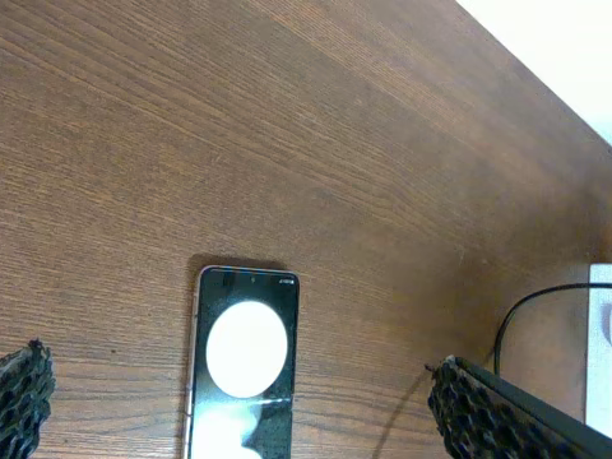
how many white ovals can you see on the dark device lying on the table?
just one
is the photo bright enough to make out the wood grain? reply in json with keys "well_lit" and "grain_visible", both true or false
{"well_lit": true, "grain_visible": true}
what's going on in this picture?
a phone-like device with a white oval on its dark face lies on a brown wood-grain table, with black textured gripper fingers at the lower edges and a black cable on the right.
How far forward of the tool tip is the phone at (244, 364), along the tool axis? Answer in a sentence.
In the pointing direction, the distance still to close between the jaws and the phone at (244, 364) is 0.12 meters.
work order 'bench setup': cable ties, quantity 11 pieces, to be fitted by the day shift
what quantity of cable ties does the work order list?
it lists 11 pieces.
